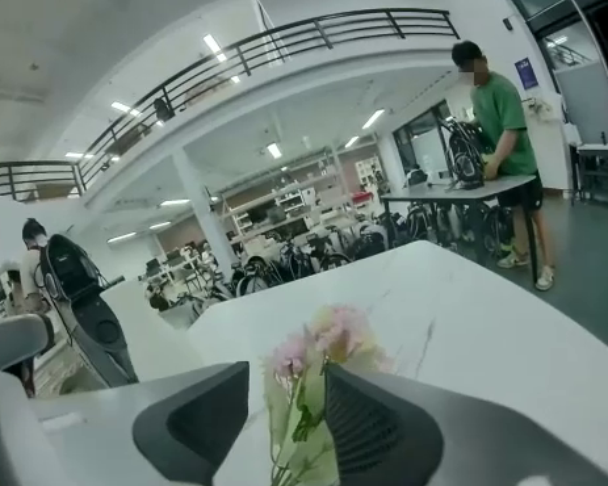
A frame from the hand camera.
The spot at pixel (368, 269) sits 0.47 meters from the camera.
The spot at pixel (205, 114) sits 2.35 meters from the camera.
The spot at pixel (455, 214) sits 1.84 meters from the camera.
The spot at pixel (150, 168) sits 2.54 meters from the camera.
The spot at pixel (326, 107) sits 3.24 meters from the camera.
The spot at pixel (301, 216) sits 2.77 meters from the camera.
